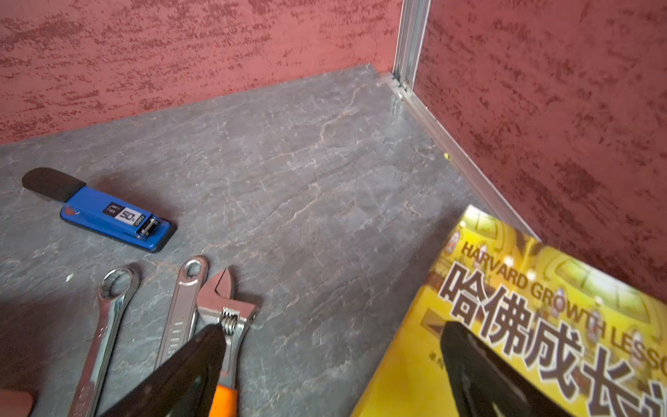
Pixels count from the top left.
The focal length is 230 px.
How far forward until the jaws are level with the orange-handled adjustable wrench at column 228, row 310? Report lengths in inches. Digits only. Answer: 3.2
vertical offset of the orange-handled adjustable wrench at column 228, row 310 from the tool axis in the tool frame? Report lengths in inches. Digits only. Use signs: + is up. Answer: -3.2
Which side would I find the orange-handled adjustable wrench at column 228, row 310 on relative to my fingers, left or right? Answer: left
